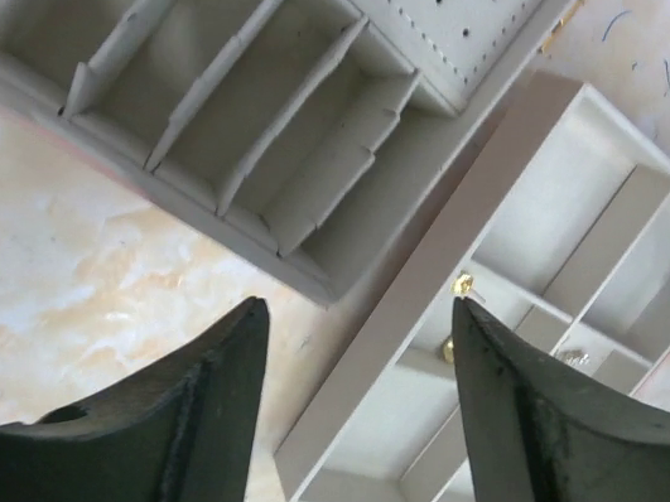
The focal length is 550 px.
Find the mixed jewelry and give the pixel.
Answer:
[466,280]

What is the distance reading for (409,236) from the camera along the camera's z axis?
0.253m

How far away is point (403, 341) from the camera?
0.233m

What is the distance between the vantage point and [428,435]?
303 millimetres

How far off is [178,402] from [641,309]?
31.1 cm

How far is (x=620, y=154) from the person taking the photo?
262 millimetres

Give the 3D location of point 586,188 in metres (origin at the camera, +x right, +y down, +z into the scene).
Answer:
(0.126, -0.031, 0.267)

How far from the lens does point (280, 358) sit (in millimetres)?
253

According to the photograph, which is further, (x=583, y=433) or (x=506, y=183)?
(x=506, y=183)

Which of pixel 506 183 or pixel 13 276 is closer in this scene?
pixel 13 276

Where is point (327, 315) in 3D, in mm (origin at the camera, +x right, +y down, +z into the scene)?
(-3, 30, 254)

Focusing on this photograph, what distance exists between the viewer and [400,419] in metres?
0.290

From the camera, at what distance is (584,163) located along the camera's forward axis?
26.0cm

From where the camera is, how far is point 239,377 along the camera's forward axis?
113mm

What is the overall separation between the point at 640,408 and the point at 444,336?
0.206m

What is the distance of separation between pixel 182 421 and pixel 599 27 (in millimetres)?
262

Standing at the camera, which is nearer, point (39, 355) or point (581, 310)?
point (39, 355)

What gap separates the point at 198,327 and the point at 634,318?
0.815 ft
